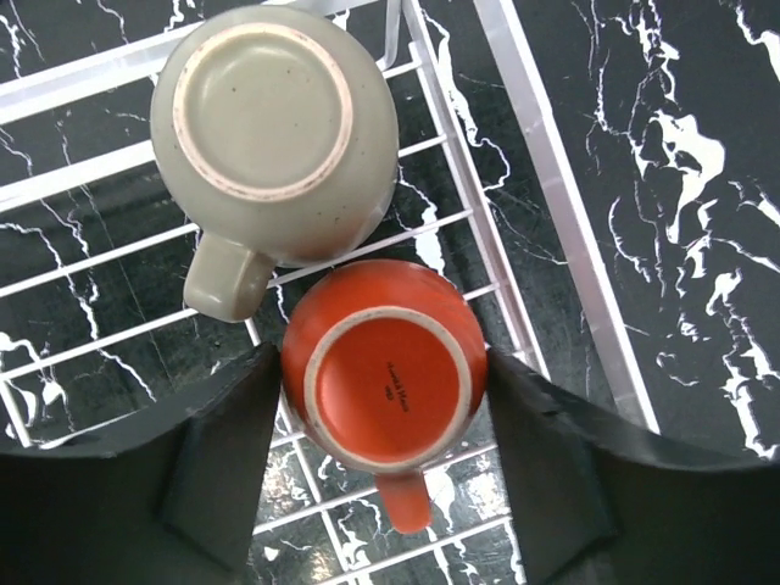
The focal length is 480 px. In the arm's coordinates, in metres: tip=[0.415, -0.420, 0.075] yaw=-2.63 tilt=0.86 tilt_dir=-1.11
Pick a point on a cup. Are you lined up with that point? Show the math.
Cup: pixel (274, 124)
Where the gripper would land, going straight down: (385, 358)
Error right in the picture ≈ -0.028 m
Error up in the picture ≈ 0.058 m
Picture right, in the arm's axes = (cos(yaw), sin(yaw)) = (cos(-2.63), sin(-2.63)) = (-0.872, -0.490)
Picture up, in the arm's axes = (-sin(yaw), cos(yaw)) = (0.490, -0.872)
Move = error right × picture right + error up × picture up = -0.028 × (-0.872, -0.490) + 0.058 × (0.490, -0.872) = (0.053, -0.037) m
Target = tip + move = (0.415, -0.420) + (0.053, -0.037) = (0.468, -0.457) m
Length of the move = √(0.053² + (-0.037)²) = 0.065 m
Lined up (within 0.02 m)? 0.065 ≥ 0.02, so no
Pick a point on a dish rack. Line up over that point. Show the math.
Dish rack: pixel (57, 85)
Where the gripper would land, going straight down: (385, 358)
Error right in the picture ≈ -0.106 m
Error up in the picture ≈ 0.086 m
Picture right, in the arm's axes = (cos(yaw), sin(yaw)) = (cos(-2.63), sin(-2.63)) = (-0.872, -0.490)
Picture up, in the arm's axes = (-sin(yaw), cos(yaw)) = (0.490, -0.872)
Move = error right × picture right + error up × picture up = -0.106 × (-0.872, -0.490) + 0.086 × (0.490, -0.872) = (0.135, -0.023) m
Target = tip + move = (0.415, -0.420) + (0.135, -0.023) = (0.550, -0.443) m
Length of the move = √(0.135² + (-0.023)²) = 0.137 m
Lined up before the move (within 0.02 m)? 0.137 ≥ 0.02, so no
